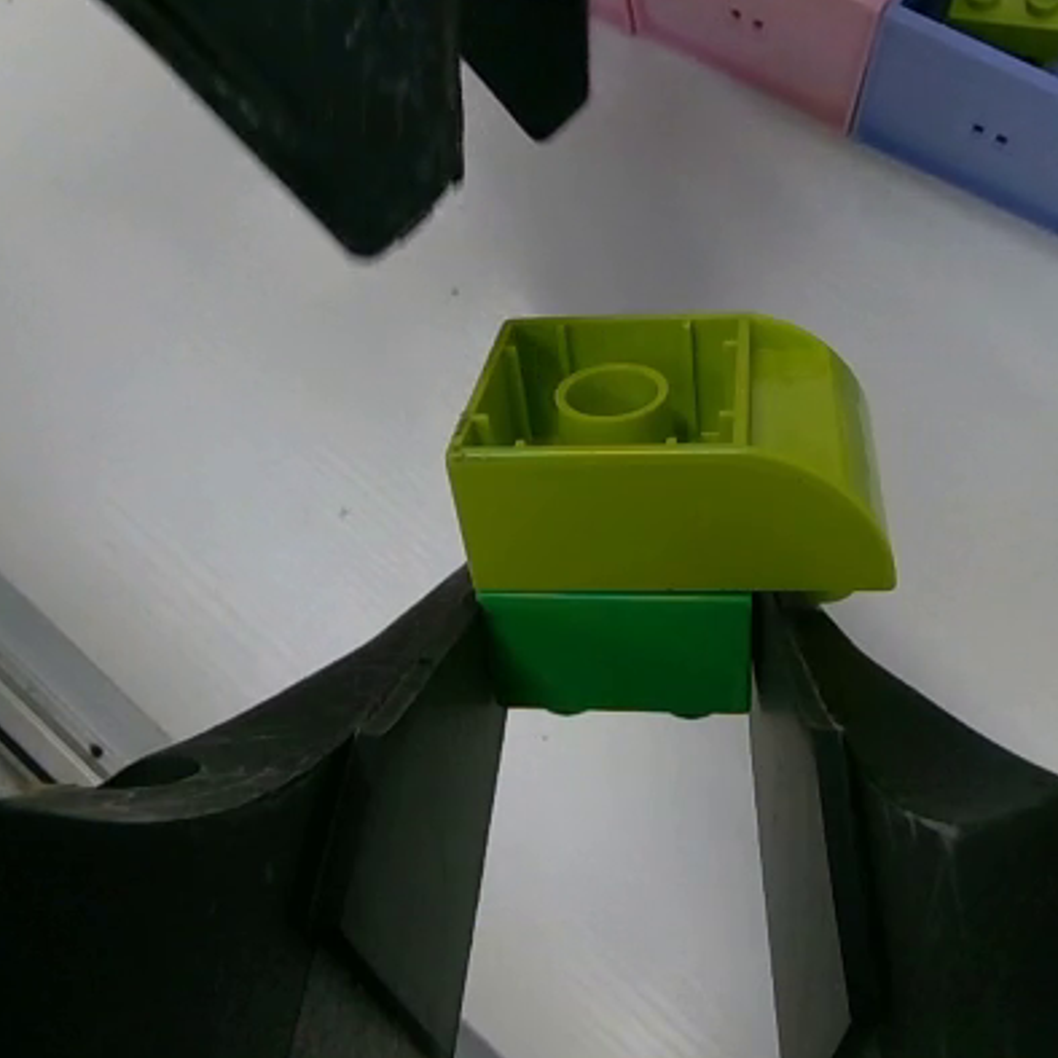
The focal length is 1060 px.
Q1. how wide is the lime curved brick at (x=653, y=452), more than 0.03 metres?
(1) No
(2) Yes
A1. 2

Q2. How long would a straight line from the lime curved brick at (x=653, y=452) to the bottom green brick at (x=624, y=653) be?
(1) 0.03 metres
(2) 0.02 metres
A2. 1

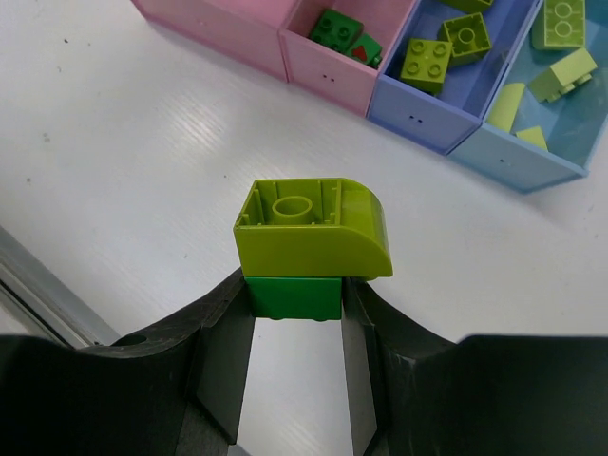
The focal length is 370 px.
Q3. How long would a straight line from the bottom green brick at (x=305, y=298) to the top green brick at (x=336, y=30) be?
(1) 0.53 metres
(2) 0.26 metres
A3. 2

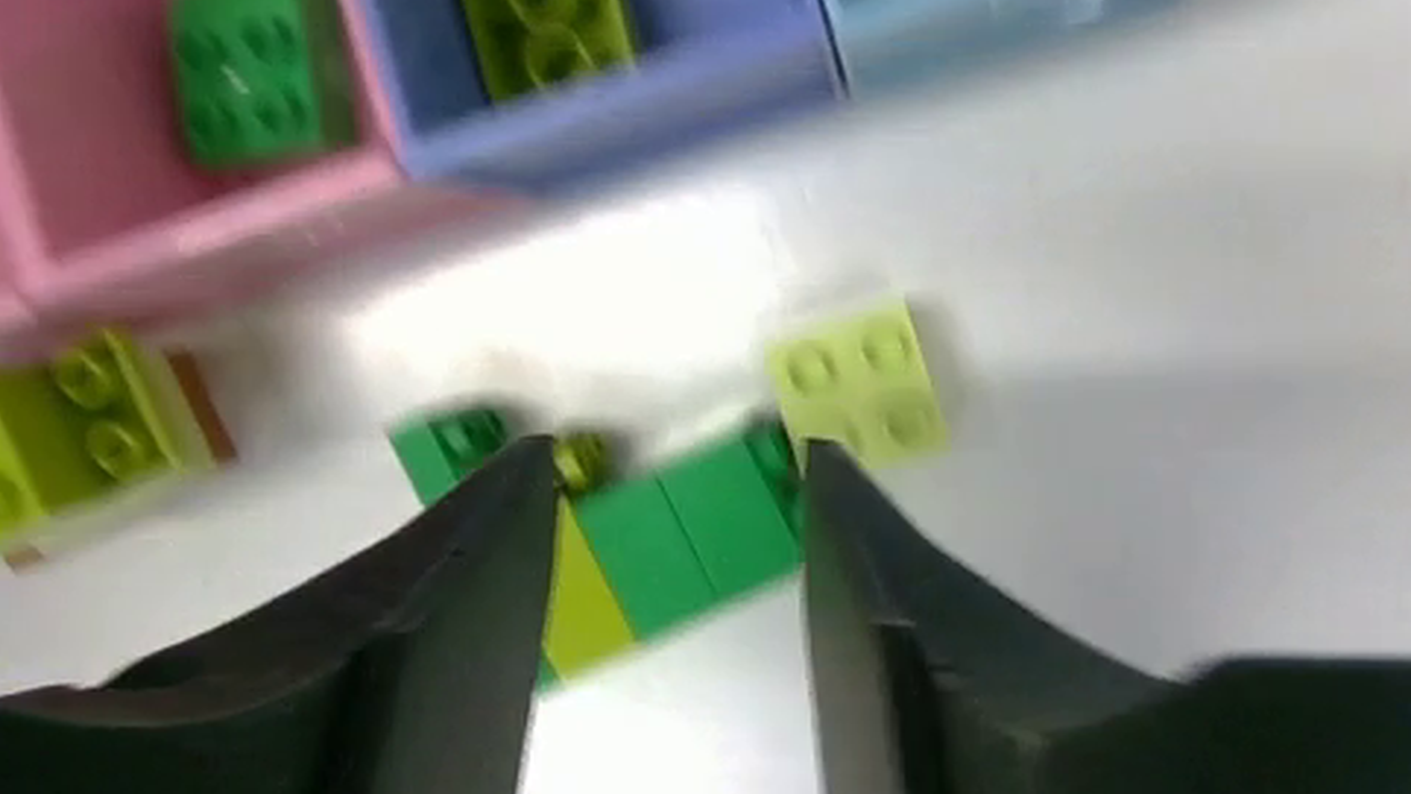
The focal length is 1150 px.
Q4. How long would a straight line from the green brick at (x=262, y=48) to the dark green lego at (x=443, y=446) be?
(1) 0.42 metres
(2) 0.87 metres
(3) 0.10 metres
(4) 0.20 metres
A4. 3

